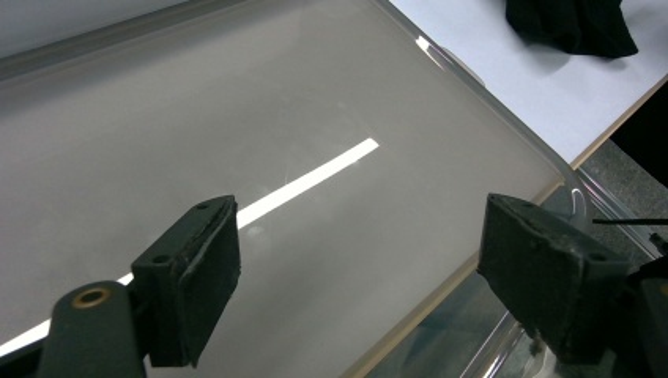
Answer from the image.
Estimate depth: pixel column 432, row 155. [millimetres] Its depth is about 187 mm.
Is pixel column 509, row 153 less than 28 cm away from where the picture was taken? Yes.
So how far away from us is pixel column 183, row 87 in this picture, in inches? Estimated at 6.8 in.
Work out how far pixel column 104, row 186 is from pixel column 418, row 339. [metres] Just about 0.146 m.
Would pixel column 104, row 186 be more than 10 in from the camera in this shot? No.
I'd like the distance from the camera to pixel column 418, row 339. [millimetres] That's 141 mm.
